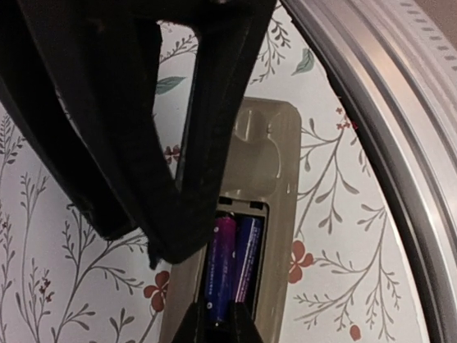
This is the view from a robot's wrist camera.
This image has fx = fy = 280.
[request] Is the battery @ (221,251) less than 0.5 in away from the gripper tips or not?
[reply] No.
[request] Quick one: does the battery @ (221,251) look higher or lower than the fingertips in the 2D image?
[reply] Higher.
